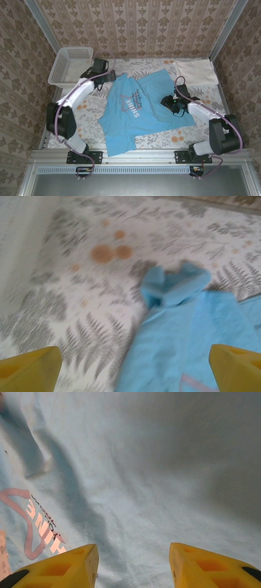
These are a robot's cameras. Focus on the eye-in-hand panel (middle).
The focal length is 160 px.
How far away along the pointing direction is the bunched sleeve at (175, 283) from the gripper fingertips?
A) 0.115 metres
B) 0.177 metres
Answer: B) 0.177 metres
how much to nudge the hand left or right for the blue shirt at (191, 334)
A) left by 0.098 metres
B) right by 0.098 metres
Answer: B) right by 0.098 metres
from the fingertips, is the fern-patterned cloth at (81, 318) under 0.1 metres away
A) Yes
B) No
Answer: B) No
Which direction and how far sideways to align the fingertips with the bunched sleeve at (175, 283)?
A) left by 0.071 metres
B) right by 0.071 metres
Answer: B) right by 0.071 metres
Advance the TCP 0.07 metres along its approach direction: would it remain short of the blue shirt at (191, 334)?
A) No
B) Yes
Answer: B) Yes
